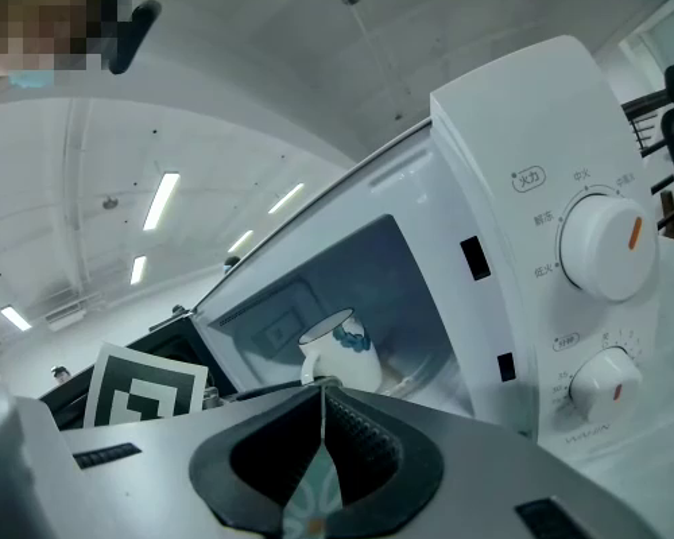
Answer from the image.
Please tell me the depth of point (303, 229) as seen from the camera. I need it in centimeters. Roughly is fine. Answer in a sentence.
It's about 14 centimetres away.
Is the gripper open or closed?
The gripper is closed, with its fingertips touching.
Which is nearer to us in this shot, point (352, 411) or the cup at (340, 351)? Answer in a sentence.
Point (352, 411) is in front.
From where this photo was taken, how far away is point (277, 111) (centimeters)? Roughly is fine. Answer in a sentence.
I'd estimate 136 centimetres.
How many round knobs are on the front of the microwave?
There are two round knobs on the microwave.
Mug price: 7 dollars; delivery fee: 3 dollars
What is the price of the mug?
7 dollars
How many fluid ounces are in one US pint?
16 fluid ounces
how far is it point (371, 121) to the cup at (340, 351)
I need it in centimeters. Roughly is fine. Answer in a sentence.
I get 415 centimetres.
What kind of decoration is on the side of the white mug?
A blue floral-looking pattern
